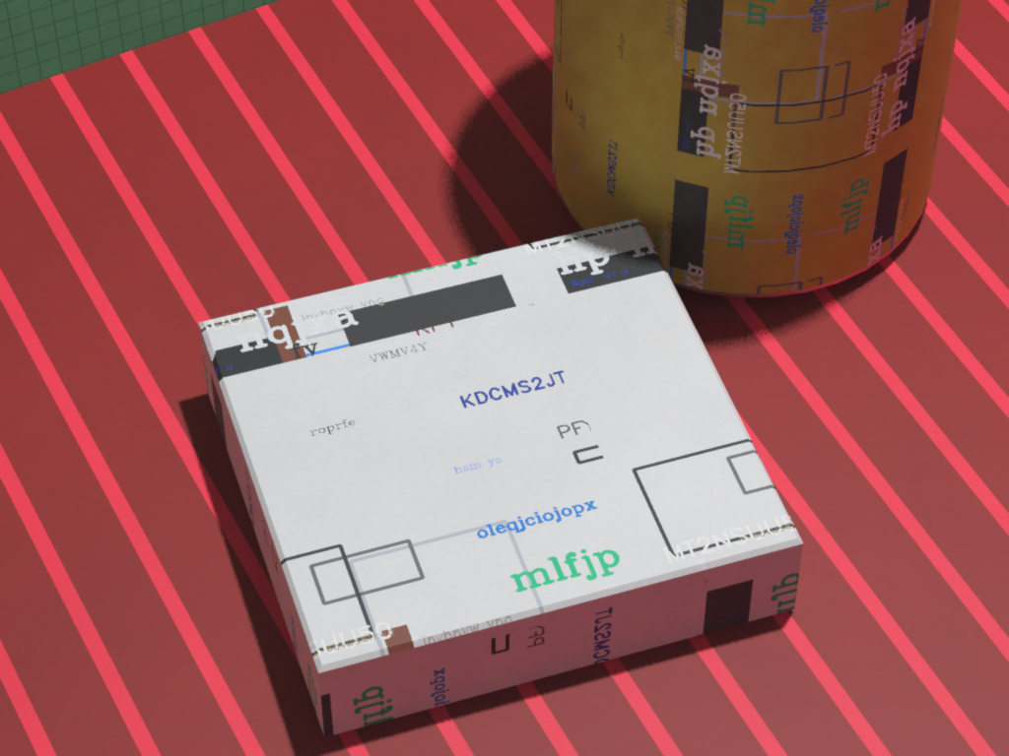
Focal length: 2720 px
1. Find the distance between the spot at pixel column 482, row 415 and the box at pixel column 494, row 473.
The actual distance between the spot at pixel column 482, row 415 and the box at pixel column 494, row 473 is close to 1.3 cm.
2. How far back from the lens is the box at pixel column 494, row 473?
The distance between the lens and the box at pixel column 494, row 473 is 45.8 cm.
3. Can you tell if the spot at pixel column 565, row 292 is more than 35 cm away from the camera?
yes
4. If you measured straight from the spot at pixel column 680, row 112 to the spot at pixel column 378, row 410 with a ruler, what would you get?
Straight-line distance, the spot at pixel column 680, row 112 to the spot at pixel column 378, row 410: 7.4 cm.
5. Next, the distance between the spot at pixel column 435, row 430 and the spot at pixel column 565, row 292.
The actual distance between the spot at pixel column 435, row 430 and the spot at pixel column 565, row 292 is close to 3.9 cm.
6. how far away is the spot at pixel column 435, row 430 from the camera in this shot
Seen from the camera, the spot at pixel column 435, row 430 lies at a depth of 46.4 cm.
